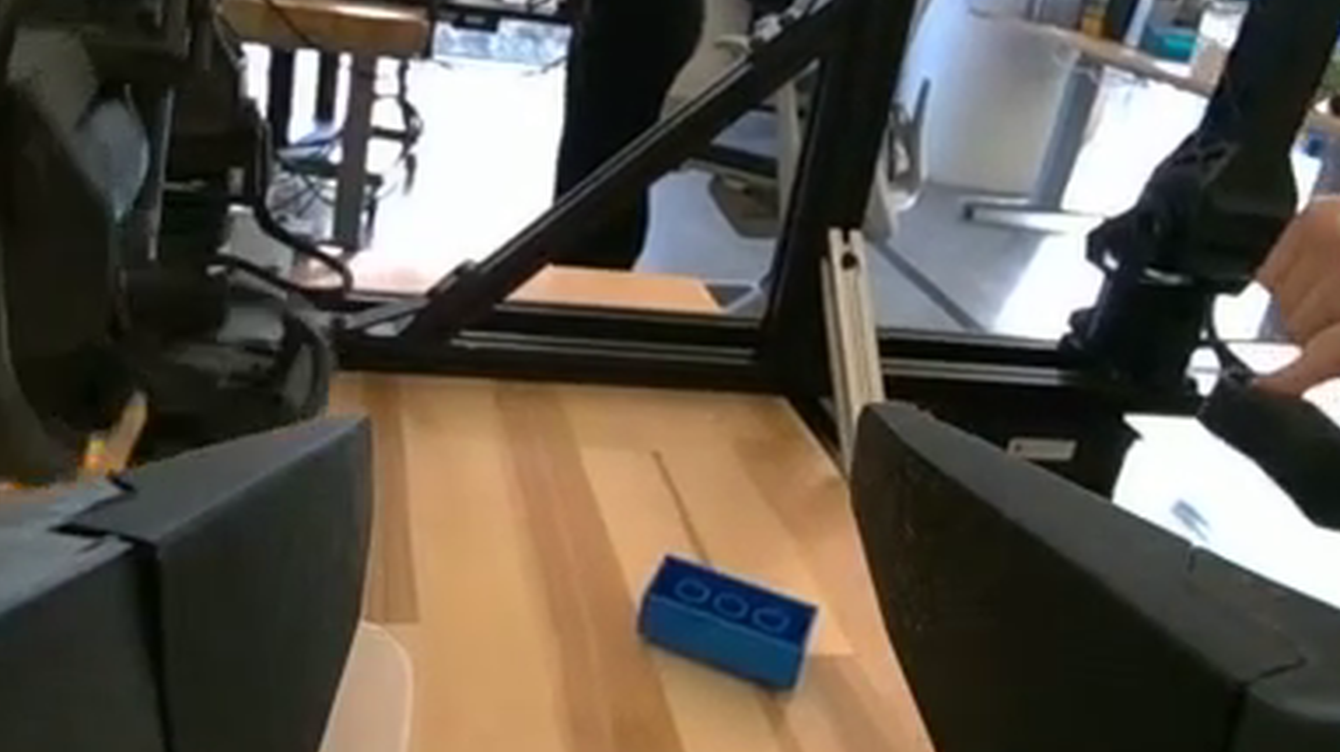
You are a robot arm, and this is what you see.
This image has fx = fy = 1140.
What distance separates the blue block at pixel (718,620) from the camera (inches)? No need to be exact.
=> 17 in
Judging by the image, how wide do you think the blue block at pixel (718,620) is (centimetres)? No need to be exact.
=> 3 cm
